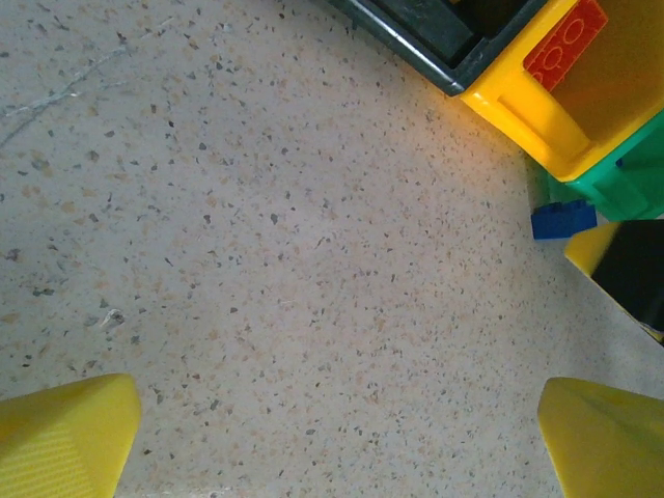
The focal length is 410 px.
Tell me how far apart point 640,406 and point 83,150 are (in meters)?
0.156

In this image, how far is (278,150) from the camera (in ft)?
0.547

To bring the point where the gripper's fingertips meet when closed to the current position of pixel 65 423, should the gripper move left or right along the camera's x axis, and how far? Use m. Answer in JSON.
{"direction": "left", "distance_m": 0.048}

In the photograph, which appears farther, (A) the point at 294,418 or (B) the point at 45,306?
(A) the point at 294,418

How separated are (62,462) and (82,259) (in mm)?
71

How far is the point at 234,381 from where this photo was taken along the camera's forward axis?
153 millimetres

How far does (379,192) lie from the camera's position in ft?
0.659

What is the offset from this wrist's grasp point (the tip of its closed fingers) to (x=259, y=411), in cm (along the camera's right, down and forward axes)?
(-3.0, 3.0, 6.6)

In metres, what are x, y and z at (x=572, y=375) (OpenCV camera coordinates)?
(0.197, 0.104, 0.328)

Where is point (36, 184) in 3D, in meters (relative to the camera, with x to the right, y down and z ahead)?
(-0.087, -0.019, 0.117)

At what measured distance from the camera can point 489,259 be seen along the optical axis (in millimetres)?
258

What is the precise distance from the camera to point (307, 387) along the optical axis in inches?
6.80

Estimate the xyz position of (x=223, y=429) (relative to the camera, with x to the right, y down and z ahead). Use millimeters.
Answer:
(-40, 67, 150)

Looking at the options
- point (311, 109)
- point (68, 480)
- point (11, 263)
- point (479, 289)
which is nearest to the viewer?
point (68, 480)

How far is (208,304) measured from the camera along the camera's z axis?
148mm

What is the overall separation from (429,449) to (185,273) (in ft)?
0.541

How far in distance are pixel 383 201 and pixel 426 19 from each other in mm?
81

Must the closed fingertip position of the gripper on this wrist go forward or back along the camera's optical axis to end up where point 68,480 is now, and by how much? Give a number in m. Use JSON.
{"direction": "back", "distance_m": 0.022}

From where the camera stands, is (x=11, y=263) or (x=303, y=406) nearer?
(x=11, y=263)

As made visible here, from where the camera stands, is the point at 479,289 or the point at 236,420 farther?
the point at 479,289

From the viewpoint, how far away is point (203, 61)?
5.84 inches

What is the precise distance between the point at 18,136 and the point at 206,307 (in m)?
0.077

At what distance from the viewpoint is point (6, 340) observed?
0.369ft

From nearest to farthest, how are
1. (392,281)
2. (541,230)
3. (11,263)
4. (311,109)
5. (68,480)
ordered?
(68,480)
(11,263)
(311,109)
(392,281)
(541,230)

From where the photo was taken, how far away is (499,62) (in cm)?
18.3

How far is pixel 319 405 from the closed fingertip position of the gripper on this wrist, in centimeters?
9.0

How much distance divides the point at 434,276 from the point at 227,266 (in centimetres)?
12.1
